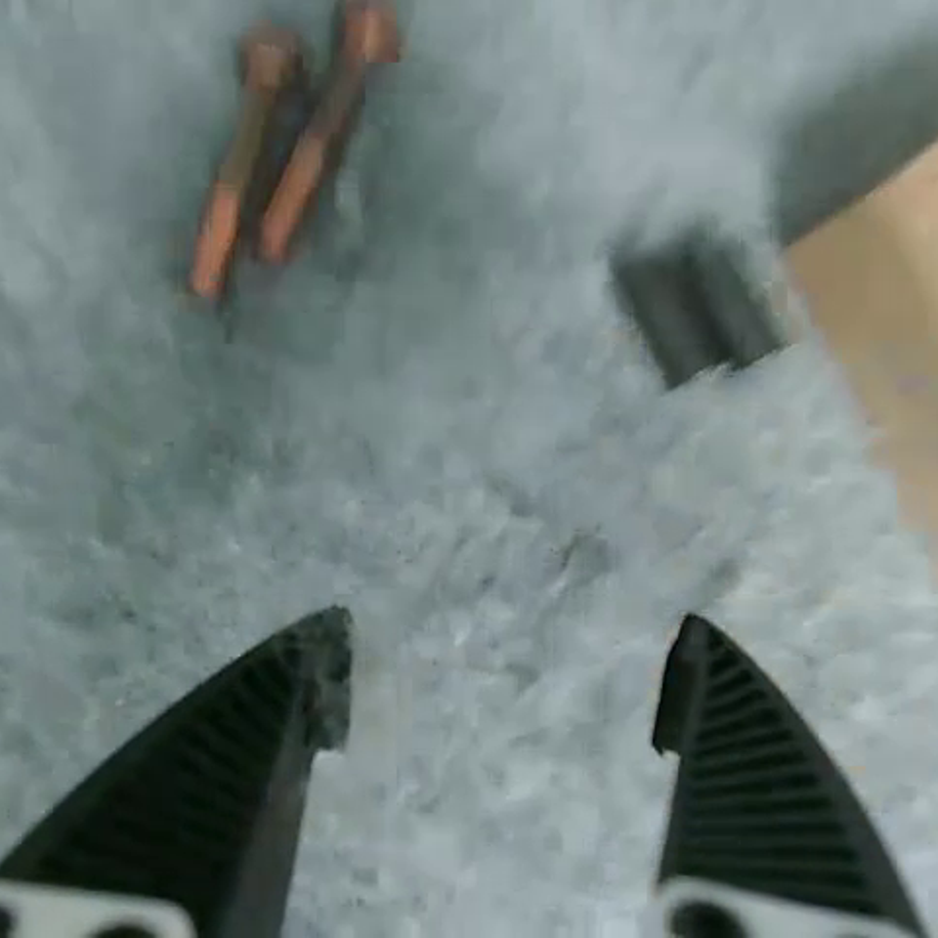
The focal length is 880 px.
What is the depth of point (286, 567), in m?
0.225
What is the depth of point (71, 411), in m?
0.225
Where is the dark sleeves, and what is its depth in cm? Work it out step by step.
Pixel: (694, 301)
Edge pixels: (642, 332), (743, 276)
Apparent span = sqrt((743 - 642)^2 + (332 - 276)^2) = 115 px
Physical span ≈ 3.0 cm
Distance = focal length * physical span / apparent span = 880 * 3.0 / 115 = 23.0 cm
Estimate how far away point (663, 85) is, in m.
0.259
